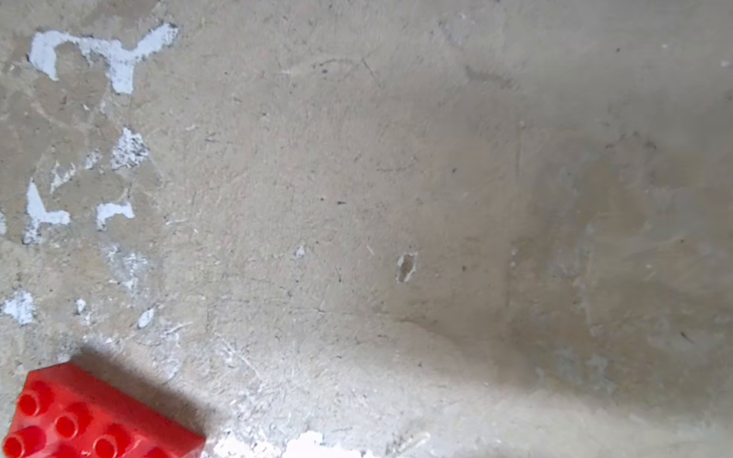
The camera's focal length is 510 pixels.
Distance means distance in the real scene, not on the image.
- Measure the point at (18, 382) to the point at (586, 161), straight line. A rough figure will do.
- 9 in
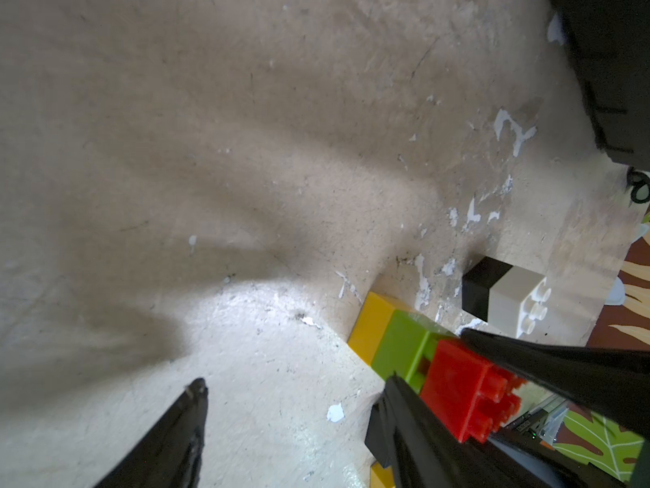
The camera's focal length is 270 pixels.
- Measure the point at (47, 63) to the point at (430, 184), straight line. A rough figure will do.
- 6 in
